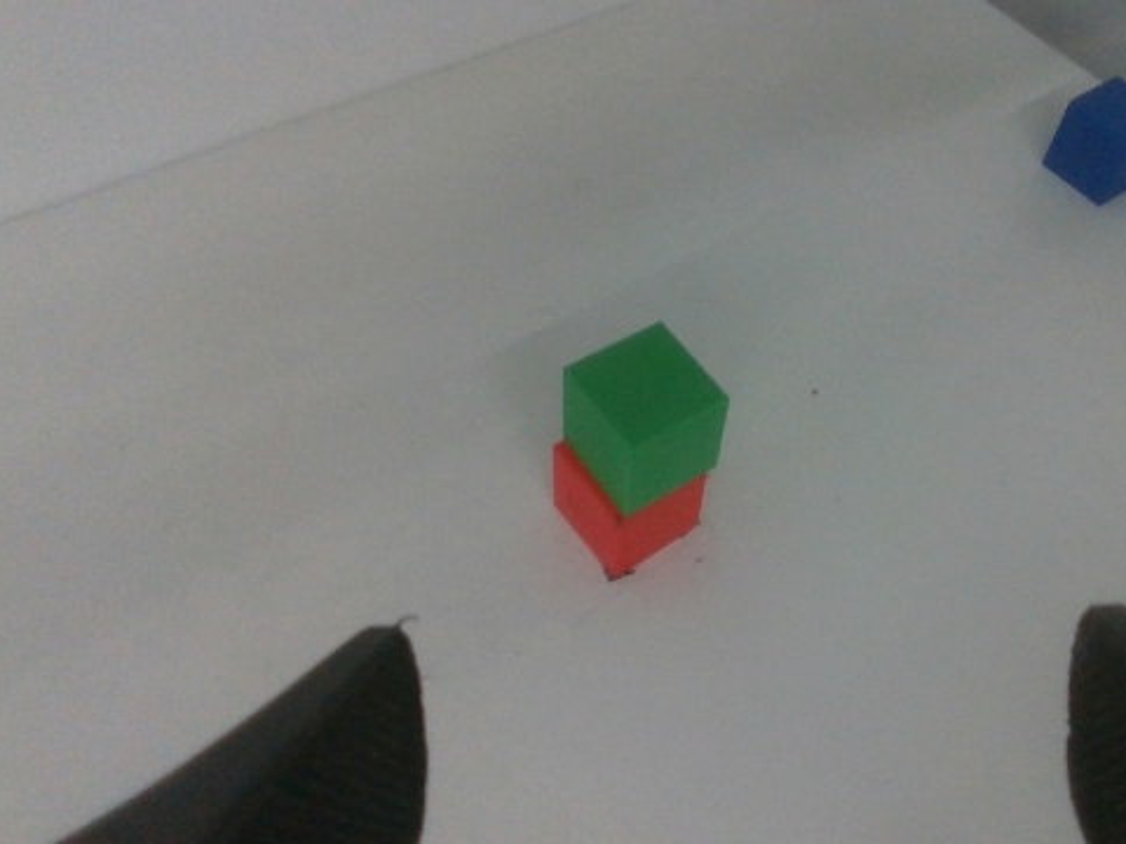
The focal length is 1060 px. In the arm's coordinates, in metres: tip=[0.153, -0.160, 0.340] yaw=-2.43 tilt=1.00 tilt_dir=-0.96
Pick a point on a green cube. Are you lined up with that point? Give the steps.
Green cube: at (646, 402)
Going straight down, the gripper lands: below the picture
Error right in the picture ≈ 0.006 m
Error up in the picture ≈ 0.213 m
Picture right, in the arm's axes = (cos(yaw), sin(yaw)) = (cos(-2.43), sin(-2.43)) = (-0.757, -0.653)
Picture up, in the arm's axes = (-sin(yaw), cos(yaw)) = (0.653, -0.757)
Move = error right × picture right + error up × picture up = 0.006 × (-0.757, -0.653) + 0.213 × (0.653, -0.757) = (0.135, -0.165) m
New position = tip + move = (0.153, -0.160) + (0.135, -0.165) = (0.288, -0.325) m
Distance to move = √(0.135² + (-0.165)²) = 0.213 m
Lined up (within 0.02 m)? 0.213 ≥ 0.02, so no
